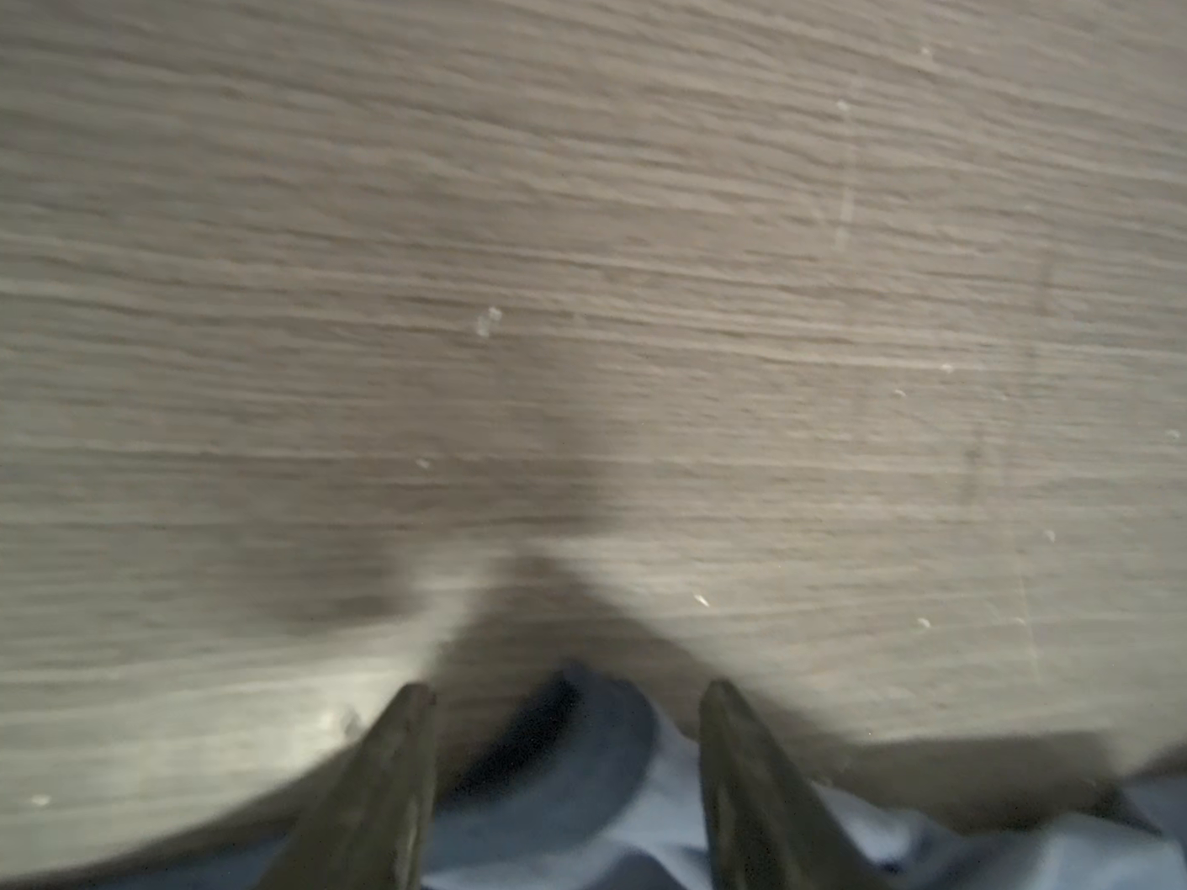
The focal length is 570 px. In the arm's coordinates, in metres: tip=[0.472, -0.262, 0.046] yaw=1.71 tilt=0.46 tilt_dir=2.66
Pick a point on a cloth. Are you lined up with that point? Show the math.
Cloth: pixel (551, 858)
Going straight down, the gripper lands at: (519, 654)
Offset right in the image ≈ 0.003 m
Offset up in the image ≈ -0.035 m
Image right, in the arm's axes = (cos(yaw), sin(yaw)) = (cos(1.71), sin(1.71)) = (-0.139, 0.990)
Image up, in the arm's axes = (-sin(yaw), cos(yaw)) = (-0.990, -0.139)
Move = offset right · image right + offset up · image up = 0.003 · (-0.139, 0.990) + (-0.035) · (-0.990, -0.139) = (0.034, 0.008) m
New position = tip + move = (0.472, -0.262) + (0.034, 0.008) = (0.506, -0.254) m
Distance to move = √(0.034² + 0.008²) = 0.035 m
Lined up (within 0.02 m)? 0.035 ≥ 0.02, so no
